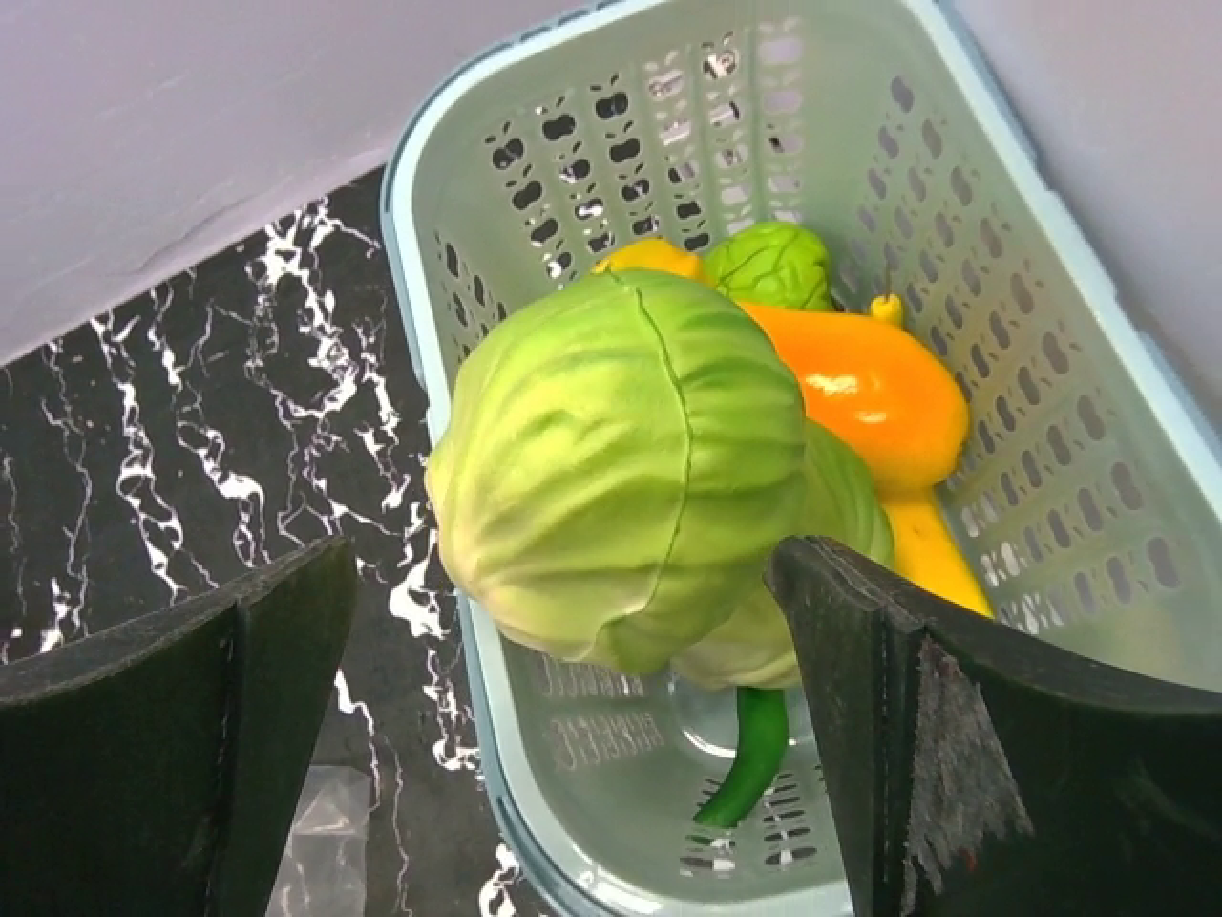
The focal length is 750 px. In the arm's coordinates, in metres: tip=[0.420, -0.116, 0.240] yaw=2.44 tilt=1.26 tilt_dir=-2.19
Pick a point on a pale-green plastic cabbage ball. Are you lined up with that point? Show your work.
Pale-green plastic cabbage ball: pixel (619, 469)
Going straight down, the gripper lands at: (577, 555)
Error right in the picture ≈ 0.010 m
Error up in the picture ≈ 0.015 m
Picture right, in the arm's axes = (cos(yaw), sin(yaw)) = (cos(2.44), sin(2.44)) = (-0.764, 0.645)
Picture up, in the arm's axes = (-sin(yaw), cos(yaw)) = (-0.645, -0.764)
Move = error right × picture right + error up × picture up = 0.010 × (-0.764, 0.645) + 0.015 × (-0.645, -0.764) = (-0.017, -0.005) m
New position = tip + move = (0.420, -0.116) + (-0.017, -0.005) = (0.403, -0.121) m
Length of the move = √((-0.017)² + (-0.005)²) = 0.018 m
Lined up (within 0.02 m)? 0.018 < 0.02, so yes
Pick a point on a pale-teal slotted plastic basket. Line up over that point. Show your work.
Pale-teal slotted plastic basket: pixel (1072, 383)
Going straight down, the gripper lands at: (577, 555)
Error right in the picture ≈ 0.129 m
Error up in the picture ≈ 0.062 m
Picture right, in the arm's axes = (cos(yaw), sin(yaw)) = (cos(2.44), sin(2.44)) = (-0.764, 0.645)
Picture up, in the arm's axes = (-sin(yaw), cos(yaw)) = (-0.645, -0.764)
Move = error right × picture right + error up × picture up = 0.129 × (-0.764, 0.645) + 0.062 × (-0.645, -0.764) = (-0.139, 0.036) m
New position = tip + move = (0.420, -0.116) + (-0.139, 0.036) = (0.281, -0.080) m
Length of the move = √((-0.139)² + 0.036²) = 0.144 m
Lined up before moving (within 0.02 m)? 0.144 ≥ 0.02, so no
